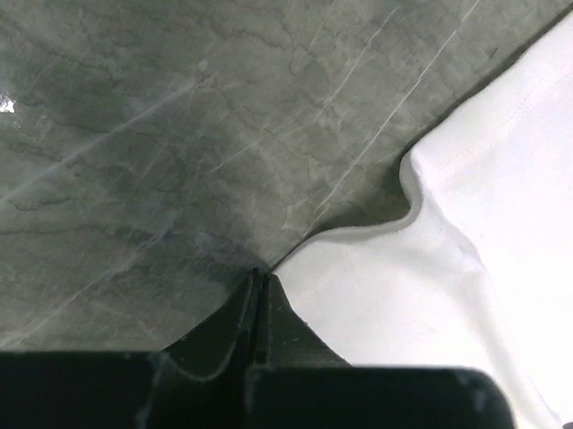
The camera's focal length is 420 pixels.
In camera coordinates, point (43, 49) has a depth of 9.4 cm.
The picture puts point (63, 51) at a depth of 9.6 cm.
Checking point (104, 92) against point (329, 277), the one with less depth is point (104, 92).
